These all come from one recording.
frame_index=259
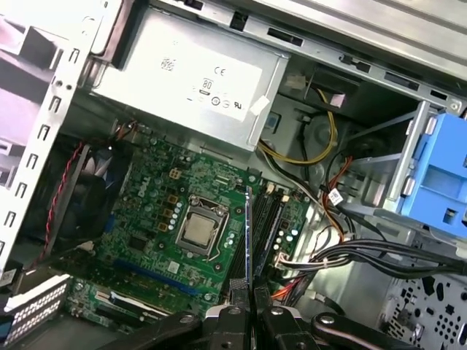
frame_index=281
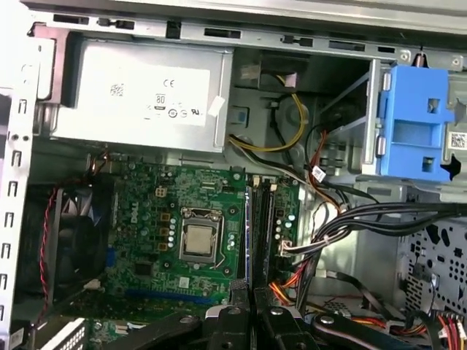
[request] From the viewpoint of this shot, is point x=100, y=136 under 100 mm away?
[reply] No.
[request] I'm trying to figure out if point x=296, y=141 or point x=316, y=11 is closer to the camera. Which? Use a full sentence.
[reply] Of point x=296, y=141 and point x=316, y=11, the shallower in depth is point x=316, y=11.
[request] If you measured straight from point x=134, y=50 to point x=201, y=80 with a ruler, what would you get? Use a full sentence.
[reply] The vector from point x=134, y=50 to point x=201, y=80 has a length of 57 mm.
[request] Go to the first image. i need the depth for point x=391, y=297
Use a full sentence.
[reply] The z-distance from the camera to point x=391, y=297 is 370 mm.
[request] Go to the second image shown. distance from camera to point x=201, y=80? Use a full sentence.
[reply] Point x=201, y=80 appears at a camera distance of 220 mm.
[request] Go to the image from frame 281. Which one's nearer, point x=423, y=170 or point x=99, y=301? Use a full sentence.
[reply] When point x=423, y=170 and point x=99, y=301 are compared by distance to the camera, the closer is point x=423, y=170.
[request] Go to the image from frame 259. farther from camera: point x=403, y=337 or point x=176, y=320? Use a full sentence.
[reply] Between point x=403, y=337 and point x=176, y=320, the greater distance from the camera belongs to point x=403, y=337.
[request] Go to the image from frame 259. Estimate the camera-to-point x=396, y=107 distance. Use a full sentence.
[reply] The camera is separated from point x=396, y=107 by 249 mm.
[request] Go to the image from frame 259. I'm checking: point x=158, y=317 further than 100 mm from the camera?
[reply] Yes.
